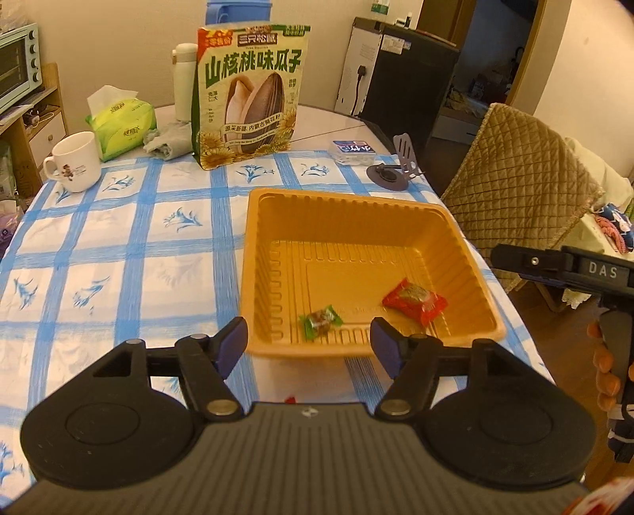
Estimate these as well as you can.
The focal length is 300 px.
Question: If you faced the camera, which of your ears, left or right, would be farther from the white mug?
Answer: Left.

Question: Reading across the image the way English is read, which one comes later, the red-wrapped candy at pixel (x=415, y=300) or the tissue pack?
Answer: The red-wrapped candy.

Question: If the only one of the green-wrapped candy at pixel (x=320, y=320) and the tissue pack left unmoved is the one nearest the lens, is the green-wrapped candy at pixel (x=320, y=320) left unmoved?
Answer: Yes.

